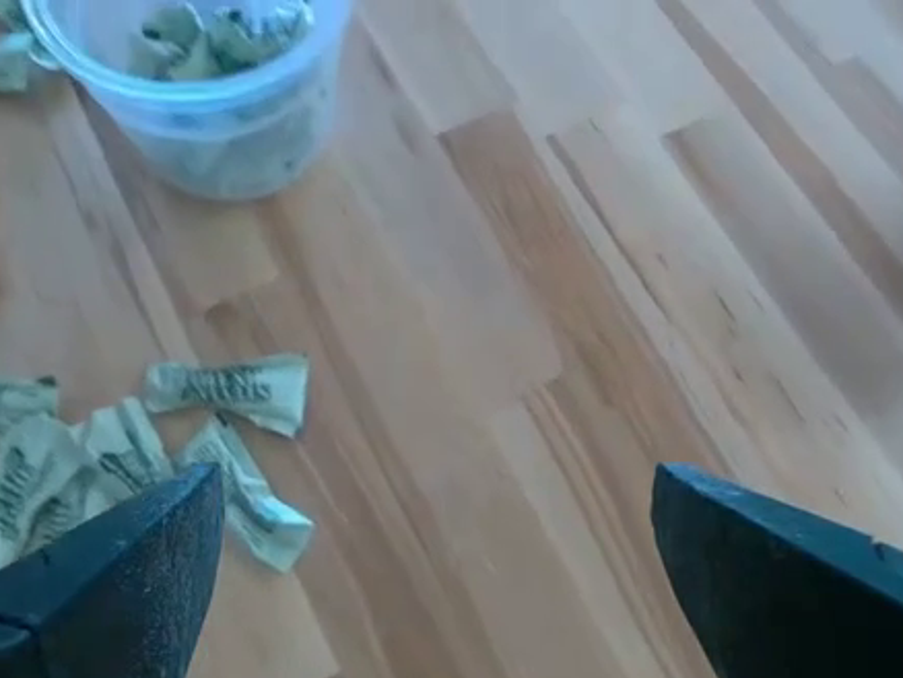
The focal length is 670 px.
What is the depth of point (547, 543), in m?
0.25
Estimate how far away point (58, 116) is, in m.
0.29
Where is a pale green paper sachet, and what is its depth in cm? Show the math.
Location: (275, 528)
Endpoints: (196, 437), (296, 557)
Apparent size = √((296 - 196)² + (557 - 437)²) = 156 px
True size ≈ 5.7 cm
Depth = focal length × true size / apparent size = 670 × 5.7 / 156 = 24.5 cm
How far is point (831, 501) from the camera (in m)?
0.26
